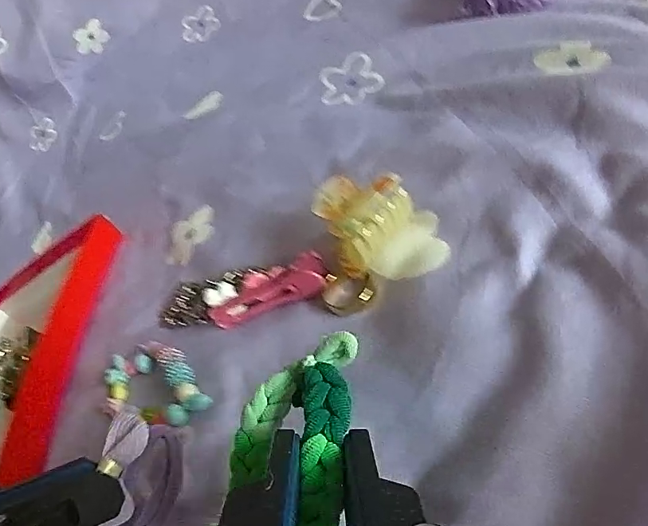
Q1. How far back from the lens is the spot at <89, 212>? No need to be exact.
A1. 422 millimetres

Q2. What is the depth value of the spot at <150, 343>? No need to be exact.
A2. 244 millimetres

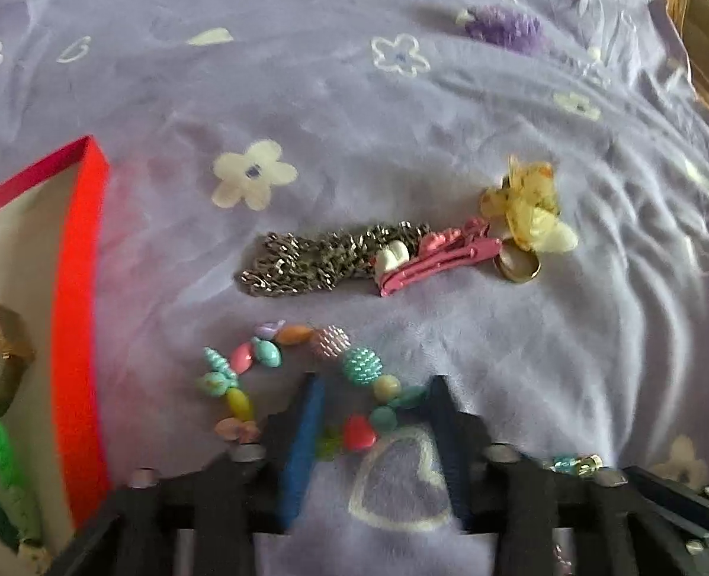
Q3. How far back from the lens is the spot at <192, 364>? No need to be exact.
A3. 125 millimetres

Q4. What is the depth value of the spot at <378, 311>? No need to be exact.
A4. 140 millimetres

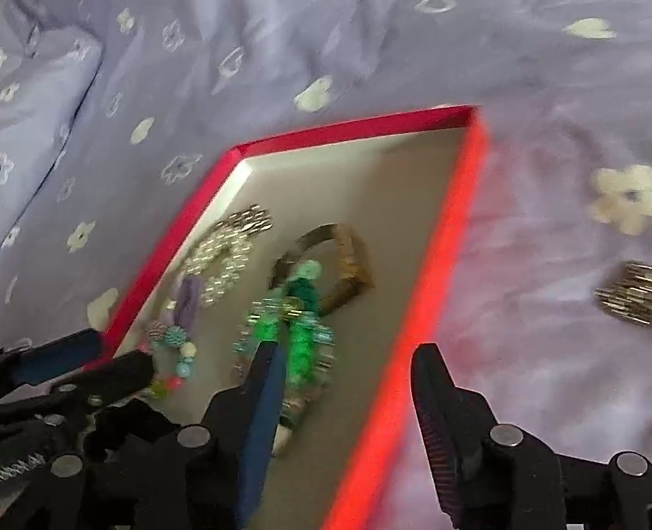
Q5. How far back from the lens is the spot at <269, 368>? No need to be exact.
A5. 105 millimetres

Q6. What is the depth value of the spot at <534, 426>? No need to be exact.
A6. 141 millimetres

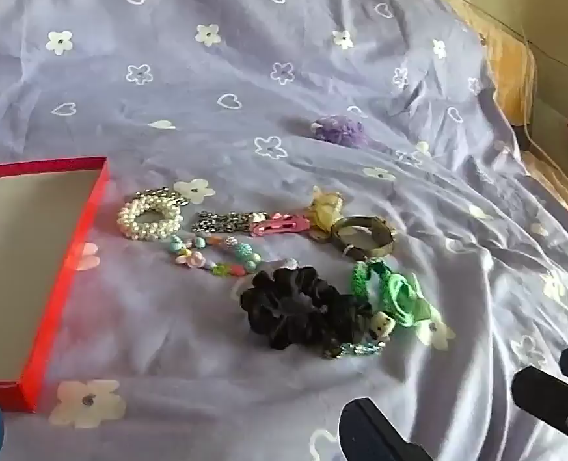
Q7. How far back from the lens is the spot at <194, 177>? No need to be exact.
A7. 416 millimetres

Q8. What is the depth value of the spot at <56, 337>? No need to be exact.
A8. 216 millimetres

